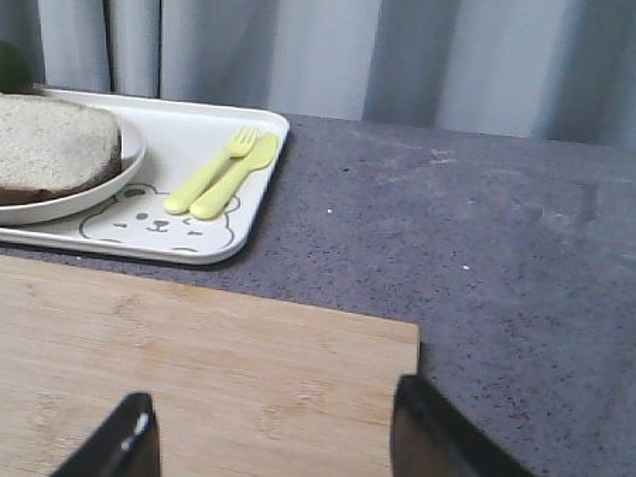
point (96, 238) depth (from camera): 48.9 centimeters.
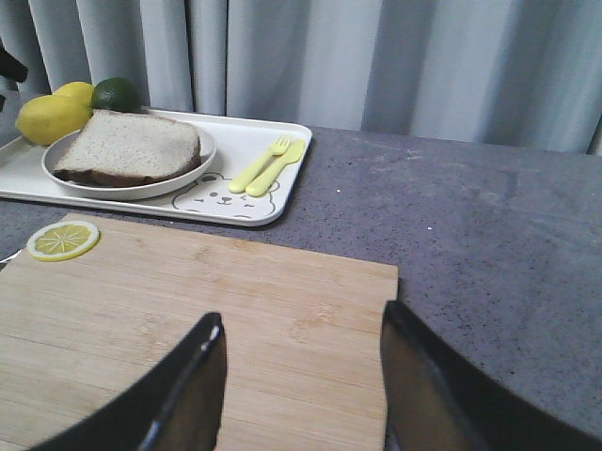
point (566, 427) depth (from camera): 6.3 centimeters.
